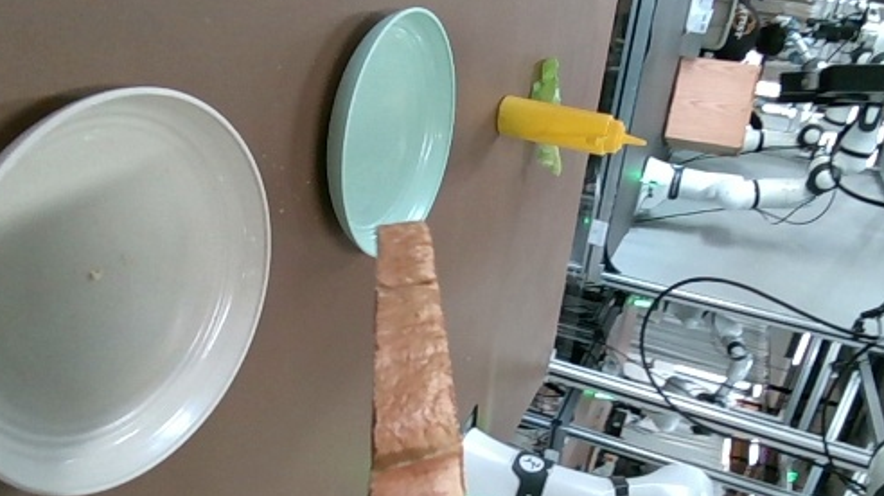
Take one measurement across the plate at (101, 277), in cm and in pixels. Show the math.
Actual span ≈ 18.9 cm
Edge pixels: (4, 478), (193, 99)
Apparent span = √((193 - 4)² + (478 - 99)²) = 424 px
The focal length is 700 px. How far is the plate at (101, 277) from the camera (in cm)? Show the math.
Depth = focal length · actual span / apparent span = 700 · 18.9 / 424 = 31.2 cm
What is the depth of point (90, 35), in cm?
30.1
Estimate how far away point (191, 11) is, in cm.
35.2
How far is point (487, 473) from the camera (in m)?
1.052
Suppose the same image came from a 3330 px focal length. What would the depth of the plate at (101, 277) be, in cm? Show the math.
Depth = focal length · actual span / apparent span = 3330 · 18.9 / 424 = 148.4 cm
